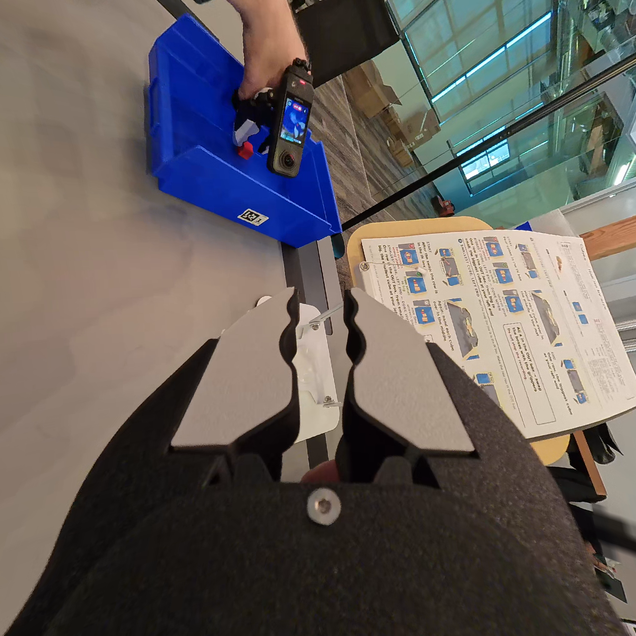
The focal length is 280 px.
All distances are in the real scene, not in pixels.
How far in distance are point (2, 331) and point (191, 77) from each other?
41.3 centimetres

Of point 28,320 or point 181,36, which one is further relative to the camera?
point 181,36

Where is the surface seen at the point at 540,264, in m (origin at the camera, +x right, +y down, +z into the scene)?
(0.338, -0.081, 0.418)

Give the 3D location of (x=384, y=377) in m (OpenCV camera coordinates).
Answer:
(0.019, 0.017, 0.080)

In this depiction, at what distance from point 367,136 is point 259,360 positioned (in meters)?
4.784

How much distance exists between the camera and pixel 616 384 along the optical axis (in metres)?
0.399

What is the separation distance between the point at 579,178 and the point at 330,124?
11.493ft

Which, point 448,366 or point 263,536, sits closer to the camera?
point 263,536

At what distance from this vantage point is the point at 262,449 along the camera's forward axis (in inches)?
2.72

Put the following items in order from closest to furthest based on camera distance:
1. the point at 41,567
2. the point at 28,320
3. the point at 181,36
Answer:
the point at 41,567 < the point at 28,320 < the point at 181,36

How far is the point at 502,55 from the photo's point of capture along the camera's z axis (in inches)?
181.31

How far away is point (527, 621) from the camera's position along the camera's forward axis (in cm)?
3.8

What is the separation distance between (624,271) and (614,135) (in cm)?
190.1

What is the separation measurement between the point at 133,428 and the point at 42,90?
42.1 cm

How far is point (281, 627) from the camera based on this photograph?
0.124 feet

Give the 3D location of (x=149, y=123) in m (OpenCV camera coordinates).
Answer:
(-0.230, -0.265, 0.379)

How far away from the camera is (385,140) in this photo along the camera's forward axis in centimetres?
484.3

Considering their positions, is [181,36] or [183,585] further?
[181,36]

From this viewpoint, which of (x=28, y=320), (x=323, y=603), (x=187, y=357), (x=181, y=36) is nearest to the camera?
(x=323, y=603)

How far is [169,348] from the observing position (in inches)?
12.38

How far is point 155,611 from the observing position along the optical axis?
3.9 cm

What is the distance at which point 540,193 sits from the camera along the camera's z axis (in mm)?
4051
